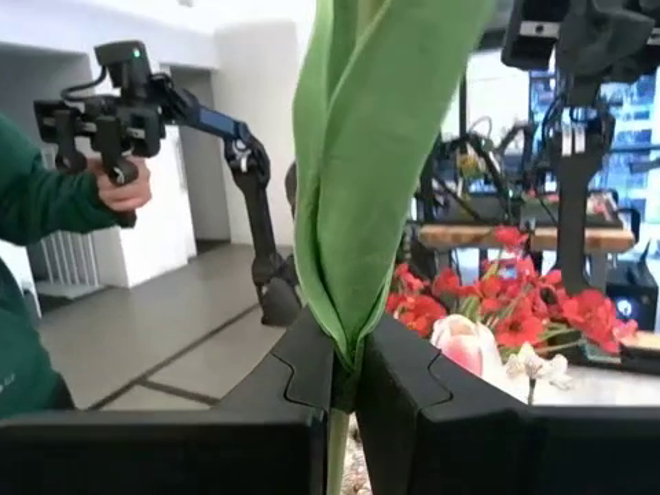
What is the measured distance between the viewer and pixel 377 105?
7.7 cm

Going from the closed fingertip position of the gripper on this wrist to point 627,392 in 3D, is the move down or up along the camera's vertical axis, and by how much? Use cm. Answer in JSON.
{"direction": "down", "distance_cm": 22.3}

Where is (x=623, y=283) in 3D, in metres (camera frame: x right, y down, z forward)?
(1.542, 0.192, 2.420)

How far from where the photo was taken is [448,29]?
0.075 m

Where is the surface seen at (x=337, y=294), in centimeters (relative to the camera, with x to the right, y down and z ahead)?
(0.1, 0.9, 8.4)

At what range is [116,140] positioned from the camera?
1.978 feet

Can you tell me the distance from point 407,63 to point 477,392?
0.053m

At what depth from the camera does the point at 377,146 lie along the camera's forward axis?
0.079 meters

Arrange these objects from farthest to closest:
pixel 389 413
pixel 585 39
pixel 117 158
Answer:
1. pixel 117 158
2. pixel 585 39
3. pixel 389 413

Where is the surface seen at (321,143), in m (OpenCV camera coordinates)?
(-0.002, -0.018, 0.079)

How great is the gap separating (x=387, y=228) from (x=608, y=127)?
27.86 inches

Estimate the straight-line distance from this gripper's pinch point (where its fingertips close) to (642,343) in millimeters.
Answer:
1020

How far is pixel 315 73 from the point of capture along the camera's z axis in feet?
0.272

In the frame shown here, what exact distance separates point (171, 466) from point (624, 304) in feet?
9.180

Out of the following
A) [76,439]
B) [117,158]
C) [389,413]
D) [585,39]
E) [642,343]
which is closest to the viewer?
[76,439]

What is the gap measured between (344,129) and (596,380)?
0.898 meters

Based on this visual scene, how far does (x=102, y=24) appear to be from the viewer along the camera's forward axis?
11.560 ft

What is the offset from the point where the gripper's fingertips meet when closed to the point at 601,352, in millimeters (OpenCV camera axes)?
(505, 180, 754)

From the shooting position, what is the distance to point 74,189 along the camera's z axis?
0.643 m

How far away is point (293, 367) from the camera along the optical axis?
2.75 inches

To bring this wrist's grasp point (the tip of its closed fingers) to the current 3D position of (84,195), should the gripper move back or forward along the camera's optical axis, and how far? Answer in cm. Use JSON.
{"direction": "forward", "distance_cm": 53.6}

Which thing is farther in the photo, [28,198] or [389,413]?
[28,198]

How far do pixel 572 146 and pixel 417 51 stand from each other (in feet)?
2.301

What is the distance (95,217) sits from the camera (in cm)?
66.3

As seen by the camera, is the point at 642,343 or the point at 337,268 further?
the point at 642,343

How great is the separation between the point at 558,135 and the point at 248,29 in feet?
13.963

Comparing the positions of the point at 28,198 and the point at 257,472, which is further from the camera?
the point at 28,198
